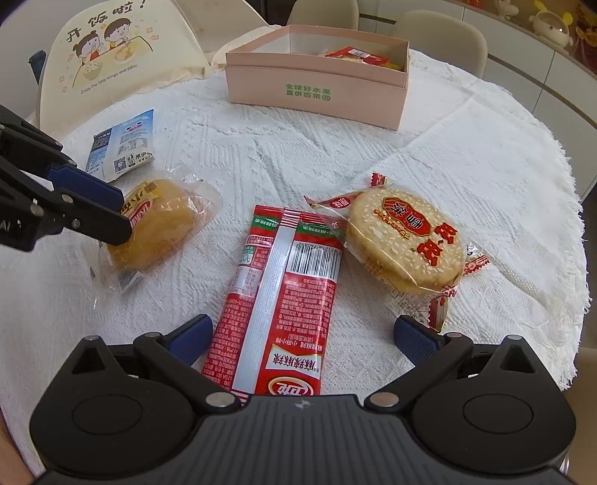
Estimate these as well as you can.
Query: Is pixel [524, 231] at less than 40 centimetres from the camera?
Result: yes
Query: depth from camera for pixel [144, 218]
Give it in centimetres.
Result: 14.9 centimetres
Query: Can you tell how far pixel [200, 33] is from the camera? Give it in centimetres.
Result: 68.9 centimetres
